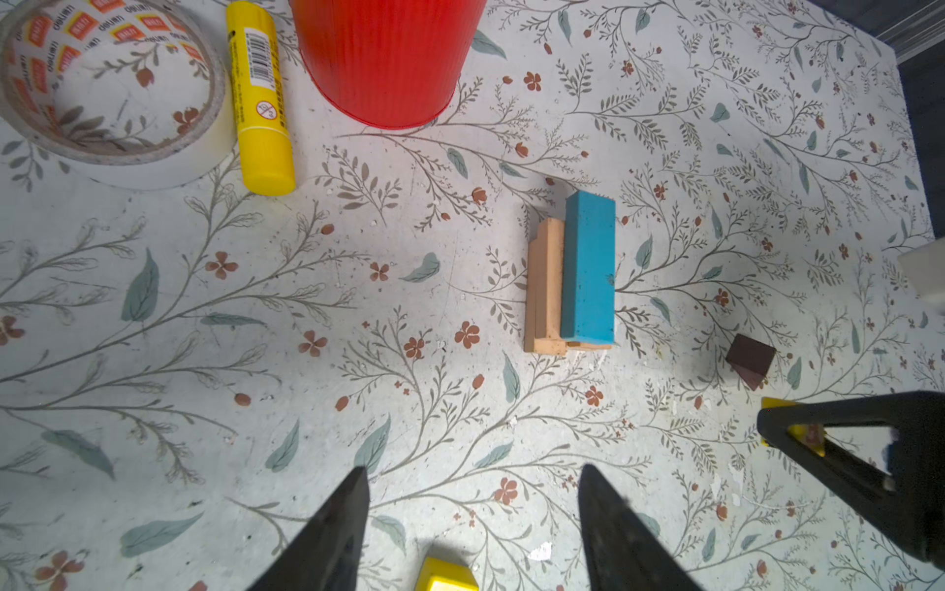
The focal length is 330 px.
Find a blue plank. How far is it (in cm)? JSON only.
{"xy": [592, 212], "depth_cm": 21.4}
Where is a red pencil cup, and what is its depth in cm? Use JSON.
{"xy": [385, 52], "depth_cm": 17.1}
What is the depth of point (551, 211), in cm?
25.8
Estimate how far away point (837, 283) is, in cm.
36.0
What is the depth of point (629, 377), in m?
0.257
